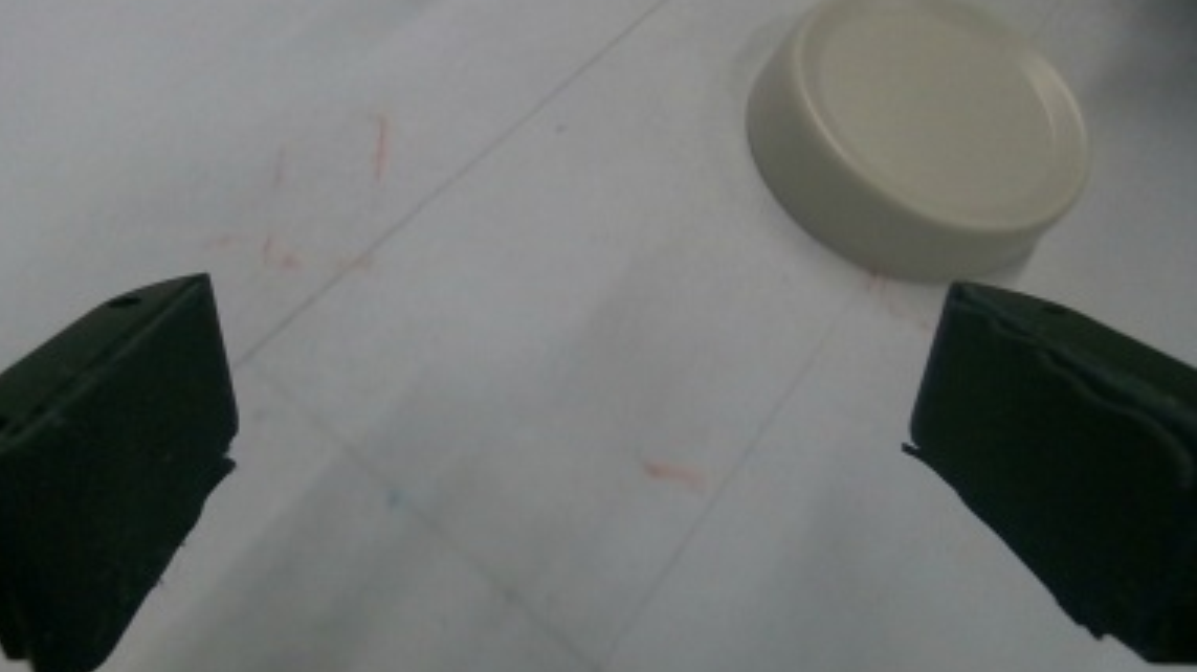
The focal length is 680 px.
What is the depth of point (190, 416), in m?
0.08
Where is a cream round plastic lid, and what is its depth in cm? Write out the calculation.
Pixel: (915, 130)
Endpoints: (800, 27), (1032, 243)
Apparent size = √((1032 - 800)² + (243 - 27)²) = 317 px
True size ≈ 7.7 cm
Distance from the camera = focal length × true size / apparent size = 680 × 7.7 / 317 = 16.5 cm
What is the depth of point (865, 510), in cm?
14.6
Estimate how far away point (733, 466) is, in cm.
14.5
